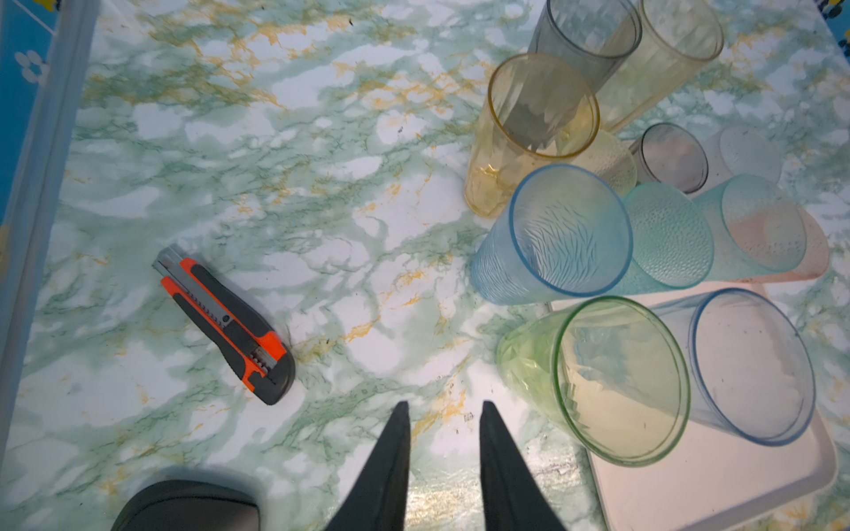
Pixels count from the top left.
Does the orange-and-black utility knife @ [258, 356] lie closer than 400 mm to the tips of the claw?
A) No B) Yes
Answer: B)
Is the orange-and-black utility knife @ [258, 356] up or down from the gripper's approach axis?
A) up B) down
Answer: B)
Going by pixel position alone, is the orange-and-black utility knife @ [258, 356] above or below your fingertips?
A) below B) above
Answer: B)
